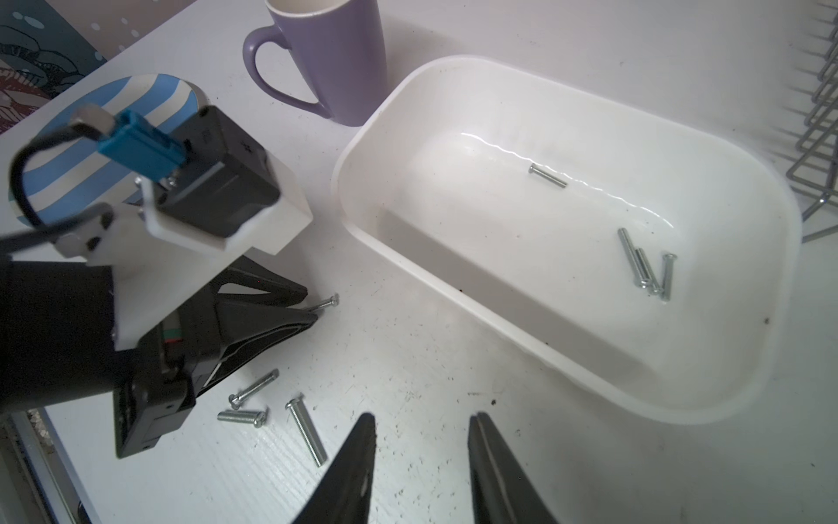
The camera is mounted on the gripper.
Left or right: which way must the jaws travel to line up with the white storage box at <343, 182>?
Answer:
left
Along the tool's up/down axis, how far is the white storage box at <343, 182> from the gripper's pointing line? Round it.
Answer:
up: 4 centimeters
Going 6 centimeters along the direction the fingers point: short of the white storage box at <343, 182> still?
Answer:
yes
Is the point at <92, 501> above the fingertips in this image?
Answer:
no
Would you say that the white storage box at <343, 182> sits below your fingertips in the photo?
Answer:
no
